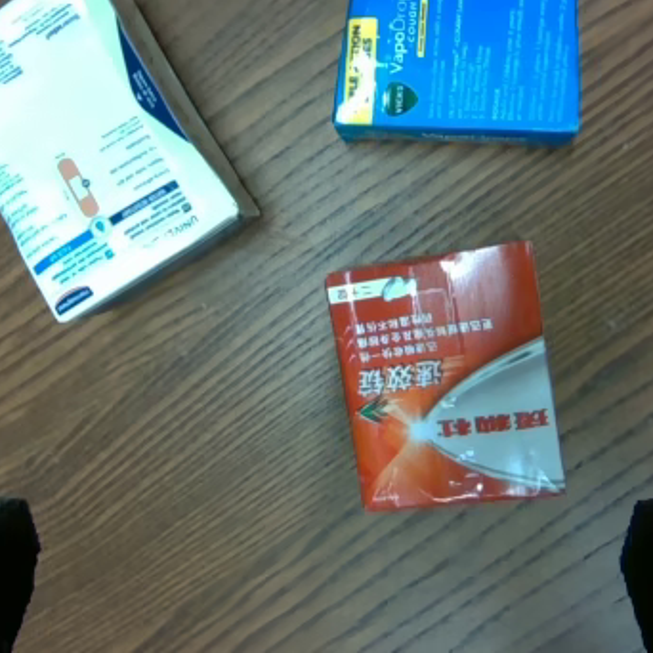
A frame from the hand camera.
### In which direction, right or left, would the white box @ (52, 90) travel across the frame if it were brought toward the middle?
Right

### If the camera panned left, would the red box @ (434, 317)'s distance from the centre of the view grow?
Yes

